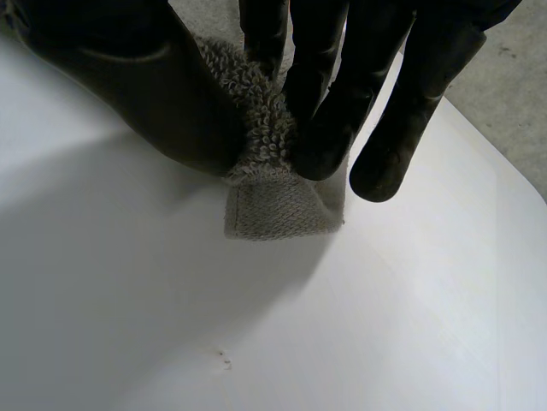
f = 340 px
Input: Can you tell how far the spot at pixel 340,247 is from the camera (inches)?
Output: ~6.7 in.
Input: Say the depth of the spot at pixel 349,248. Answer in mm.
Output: ~173 mm.
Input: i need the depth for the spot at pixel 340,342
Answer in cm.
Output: ~13.7 cm.
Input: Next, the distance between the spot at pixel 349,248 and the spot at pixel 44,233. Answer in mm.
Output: ~131 mm.
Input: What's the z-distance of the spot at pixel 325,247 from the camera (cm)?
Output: ~16.3 cm.
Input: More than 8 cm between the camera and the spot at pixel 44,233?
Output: Yes.
